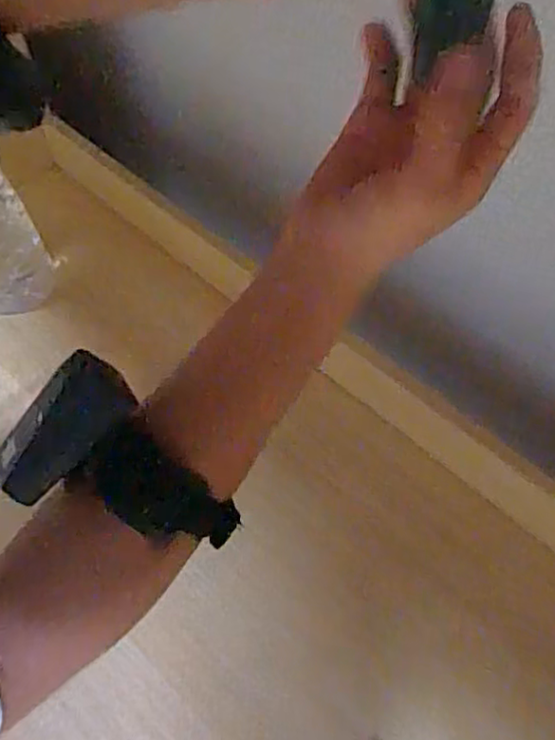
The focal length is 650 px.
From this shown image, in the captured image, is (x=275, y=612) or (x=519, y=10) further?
(x=275, y=612)

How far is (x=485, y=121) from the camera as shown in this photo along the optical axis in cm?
30.1

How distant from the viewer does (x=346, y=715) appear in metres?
0.448

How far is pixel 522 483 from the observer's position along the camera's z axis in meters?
0.547

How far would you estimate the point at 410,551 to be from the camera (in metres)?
0.517

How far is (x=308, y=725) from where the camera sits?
1.464 feet

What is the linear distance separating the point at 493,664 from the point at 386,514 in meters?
0.145

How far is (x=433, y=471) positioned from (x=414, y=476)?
0.018 metres

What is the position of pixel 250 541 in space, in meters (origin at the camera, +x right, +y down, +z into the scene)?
(-0.022, 0.141, 0.528)

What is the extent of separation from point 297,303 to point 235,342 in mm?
37

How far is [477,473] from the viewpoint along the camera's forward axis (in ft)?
1.831

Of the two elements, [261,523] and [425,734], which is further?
[261,523]

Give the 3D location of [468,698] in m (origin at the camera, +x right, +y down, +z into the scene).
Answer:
(0.141, 0.242, 0.450)

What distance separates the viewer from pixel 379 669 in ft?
1.523

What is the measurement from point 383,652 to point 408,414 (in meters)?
0.219

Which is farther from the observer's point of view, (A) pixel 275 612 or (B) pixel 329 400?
(B) pixel 329 400

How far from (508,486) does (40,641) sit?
15.58 inches

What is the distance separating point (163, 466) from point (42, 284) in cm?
46.8

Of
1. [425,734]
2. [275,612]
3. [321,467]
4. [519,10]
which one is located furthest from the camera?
[321,467]

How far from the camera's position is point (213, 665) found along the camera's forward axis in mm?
477

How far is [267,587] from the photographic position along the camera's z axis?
1.649ft

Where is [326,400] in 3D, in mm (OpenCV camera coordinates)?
(47, 29, 611)

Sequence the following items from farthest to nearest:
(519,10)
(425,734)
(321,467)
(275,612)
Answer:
1. (321,467)
2. (275,612)
3. (425,734)
4. (519,10)
